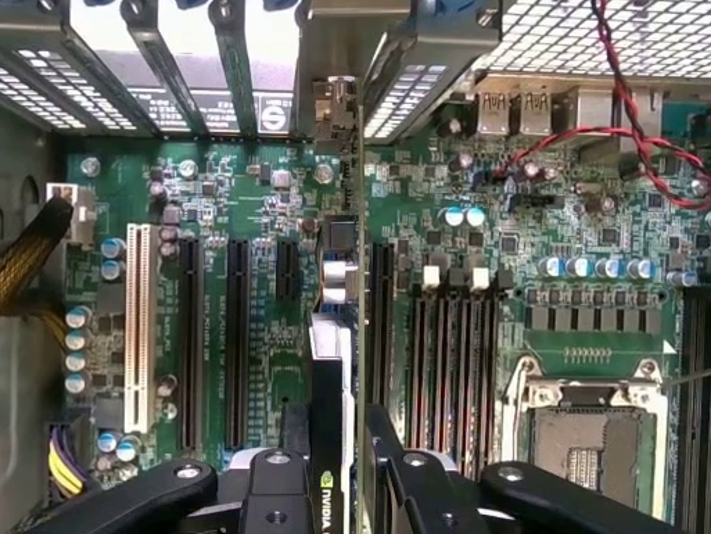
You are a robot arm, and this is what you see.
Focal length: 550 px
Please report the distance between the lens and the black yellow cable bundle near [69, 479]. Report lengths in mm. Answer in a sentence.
The camera is separated from the black yellow cable bundle near [69, 479] by 198 mm.
